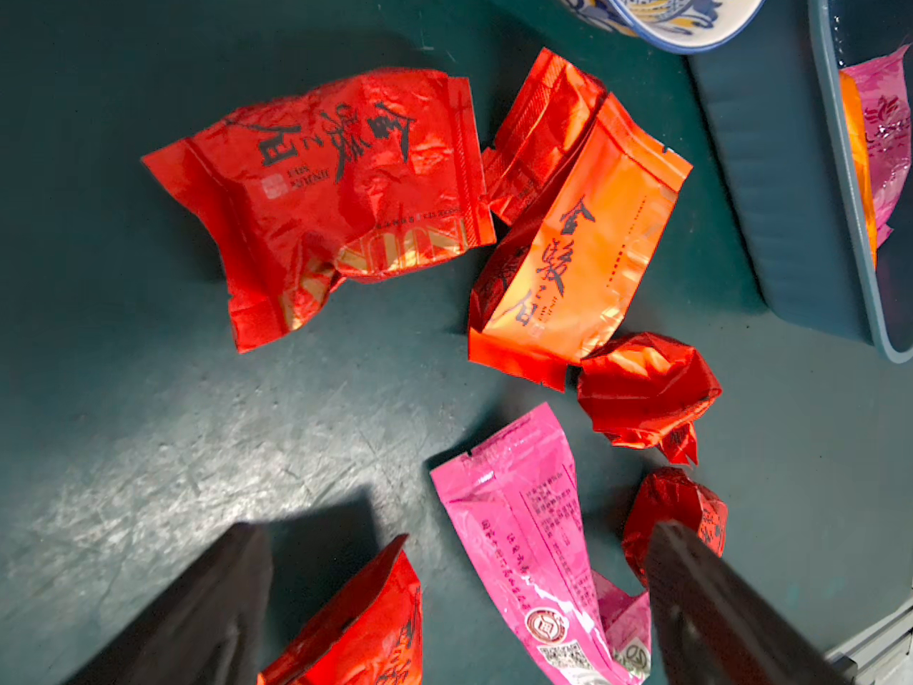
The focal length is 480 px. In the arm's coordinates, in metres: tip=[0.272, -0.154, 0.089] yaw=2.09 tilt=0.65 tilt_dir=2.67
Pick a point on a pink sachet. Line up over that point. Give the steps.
Pink sachet: at (879, 76)
Where the gripper would land: (334, 417)
Offset right in the image ≈ 0.317 m
Offset up in the image ≈ 0.140 m
Image right, in the arm's axes = (cos(yaw), sin(yaw)) = (cos(2.09), sin(2.09)) = (-0.496, 0.868)
Image up, in the arm's axes = (-sin(yaw), cos(yaw)) = (-0.868, -0.496)
Move = offset right × image right + offset up × image up = 0.317 × (-0.496, 0.868) + 0.140 × (-0.868, -0.496) = (-0.279, 0.206) m
Target = tip + move = (0.272, -0.154) + (-0.279, 0.206) = (-0.007, 0.052) m
Distance to move = √((-0.279)² + 0.206²) = 0.347 m
Lined up before the move (within 0.02 m)? 0.347 ≥ 0.02, so no
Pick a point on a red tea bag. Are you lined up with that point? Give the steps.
Red tea bag: at (331, 184)
Where the gripper would land: (334, 417)
Offset right in the image ≈ -0.007 m
Offset up in the image ≈ 0.071 m
Image right, in the arm's axes = (cos(yaw), sin(yaw)) = (cos(2.09), sin(2.09)) = (-0.496, 0.868)
Image up, in the arm's axes = (-sin(yaw), cos(yaw)) = (-0.868, -0.496)
Move = offset right × image right + offset up × image up = -0.007 × (-0.496, 0.868) + 0.071 × (-0.868, -0.496) = (-0.058, -0.041) m
Target = tip + move = (0.272, -0.154) + (-0.058, -0.041) = (0.214, -0.195) m
Distance to move = √((-0.058)² + (-0.041)²) = 0.071 m
Lined up (within 0.02 m)? 0.071 ≥ 0.02, so no
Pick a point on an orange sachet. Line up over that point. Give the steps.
Orange sachet: at (560, 279)
Where the gripper would land: (334, 417)
Offset right in the image ≈ 0.075 m
Offset up in the image ≈ 0.042 m
Image right, in the arm's axes = (cos(yaw), sin(yaw)) = (cos(2.09), sin(2.09)) = (-0.496, 0.868)
Image up, in the arm's axes = (-sin(yaw), cos(yaw)) = (-0.868, -0.496)
Move = offset right × image right + offset up × image up = 0.075 × (-0.496, 0.868) + 0.042 × (-0.868, -0.496) = (-0.074, 0.044) m
Target = tip + move = (0.272, -0.154) + (-0.074, 0.044) = (0.198, -0.110) m
Distance to move = √((-0.074)² + 0.044²) = 0.086 m
Lined up before the move (within 0.02 m)? 0.086 ≥ 0.02, so no
